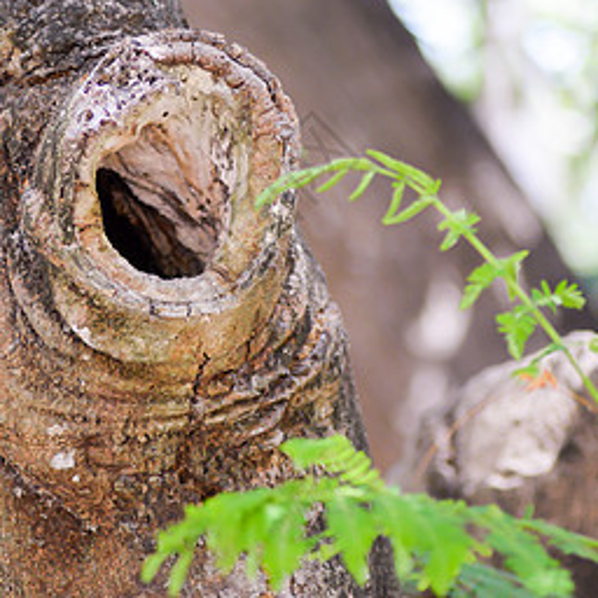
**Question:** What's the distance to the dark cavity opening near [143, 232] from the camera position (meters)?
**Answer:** The dark cavity opening near [143, 232] has a depth from the camera of 0.674 meters.

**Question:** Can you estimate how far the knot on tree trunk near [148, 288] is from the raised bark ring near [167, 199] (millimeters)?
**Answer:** Straight-line distance, the raised bark ring near [167, 199] to the knot on tree trunk near [148, 288]: 64 millimeters.

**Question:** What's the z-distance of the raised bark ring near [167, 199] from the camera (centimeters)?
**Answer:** From the viewpoint of this photo, the raised bark ring near [167, 199] is 65.6 centimeters away.

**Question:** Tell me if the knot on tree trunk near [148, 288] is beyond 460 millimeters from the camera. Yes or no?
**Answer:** Yes

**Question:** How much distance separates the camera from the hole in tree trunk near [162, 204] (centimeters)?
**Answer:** The depth of the hole in tree trunk near [162, 204] is 65.9 centimeters.

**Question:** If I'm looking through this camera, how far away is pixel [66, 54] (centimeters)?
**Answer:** The range from the camera to pixel [66, 54] is 66.2 centimeters.

